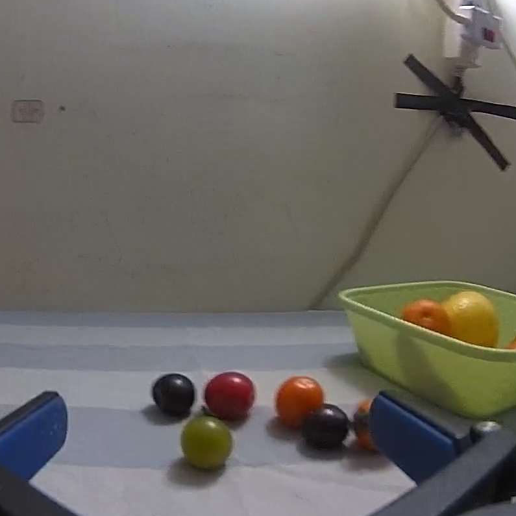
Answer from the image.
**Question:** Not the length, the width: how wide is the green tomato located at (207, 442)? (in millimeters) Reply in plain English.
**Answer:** To grasp the green tomato located at (207, 442), the gripper must open about 25 millimeters.

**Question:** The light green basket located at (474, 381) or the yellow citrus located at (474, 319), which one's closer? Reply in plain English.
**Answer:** Looking at the yellow citrus located at (474, 319) and the light green basket located at (474, 381), the camera sits closer to the light green basket.

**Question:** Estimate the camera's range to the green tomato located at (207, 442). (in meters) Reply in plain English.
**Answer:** From the lens, the green tomato located at (207, 442) is about 0.224 meters away.

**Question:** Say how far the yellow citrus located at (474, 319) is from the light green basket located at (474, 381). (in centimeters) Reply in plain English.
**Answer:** The segment joining the yellow citrus located at (474, 319) and the light green basket located at (474, 381) has a length of 6.5 centimeters.

